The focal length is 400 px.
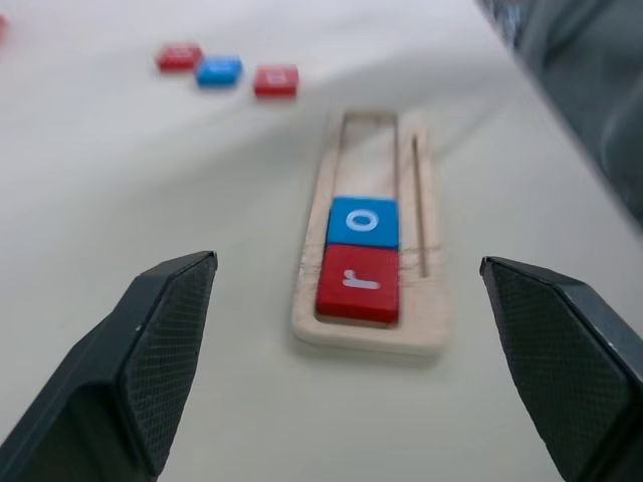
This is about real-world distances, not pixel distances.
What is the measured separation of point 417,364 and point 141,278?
0.100 m

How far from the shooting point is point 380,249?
0.521 ft

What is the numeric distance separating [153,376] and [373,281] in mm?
96

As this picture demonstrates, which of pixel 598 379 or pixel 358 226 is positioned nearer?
pixel 598 379

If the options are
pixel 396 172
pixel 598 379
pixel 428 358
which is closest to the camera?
pixel 598 379

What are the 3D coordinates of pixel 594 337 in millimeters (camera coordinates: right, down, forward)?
(45, 15, 63)

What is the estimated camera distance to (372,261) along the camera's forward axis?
155mm

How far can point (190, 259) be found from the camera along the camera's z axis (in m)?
0.093

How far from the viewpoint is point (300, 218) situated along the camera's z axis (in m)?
0.189

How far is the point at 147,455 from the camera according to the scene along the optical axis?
2.51 inches

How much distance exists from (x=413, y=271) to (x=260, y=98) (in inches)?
6.95

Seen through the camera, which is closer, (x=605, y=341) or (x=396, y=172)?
(x=605, y=341)

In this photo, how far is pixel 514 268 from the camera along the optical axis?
0.089 meters

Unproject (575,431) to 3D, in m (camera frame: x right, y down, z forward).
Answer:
(0.044, 0.032, 0.067)

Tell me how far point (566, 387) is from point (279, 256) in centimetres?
12.4

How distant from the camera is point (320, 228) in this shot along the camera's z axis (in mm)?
173

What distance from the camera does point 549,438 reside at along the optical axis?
0.241 ft

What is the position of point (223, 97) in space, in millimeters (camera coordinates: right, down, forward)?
(-66, -102, 274)

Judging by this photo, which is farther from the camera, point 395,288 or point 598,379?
point 395,288

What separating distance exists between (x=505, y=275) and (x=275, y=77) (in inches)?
8.92

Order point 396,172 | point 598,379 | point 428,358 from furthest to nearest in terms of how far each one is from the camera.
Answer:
point 396,172, point 428,358, point 598,379

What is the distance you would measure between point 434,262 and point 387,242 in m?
0.020

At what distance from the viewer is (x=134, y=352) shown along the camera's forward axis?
2.37 inches
